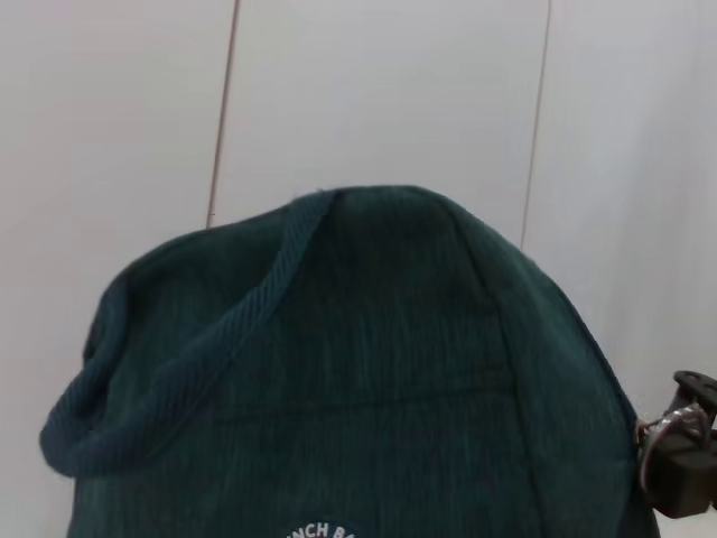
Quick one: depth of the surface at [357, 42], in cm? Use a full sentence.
The distance between the lens and the surface at [357, 42] is 58.5 centimeters.
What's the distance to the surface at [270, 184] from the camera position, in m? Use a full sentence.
The distance between the lens and the surface at [270, 184] is 0.537 meters.
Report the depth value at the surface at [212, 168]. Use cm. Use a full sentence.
In camera coordinates, the surface at [212, 168] has a depth of 50.5 centimeters.
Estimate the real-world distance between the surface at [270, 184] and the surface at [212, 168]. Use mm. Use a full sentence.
As the crow flies, the surface at [270, 184] to the surface at [212, 168] is 51 millimeters.
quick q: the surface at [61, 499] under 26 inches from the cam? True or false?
true
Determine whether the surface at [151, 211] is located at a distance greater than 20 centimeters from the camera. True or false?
true
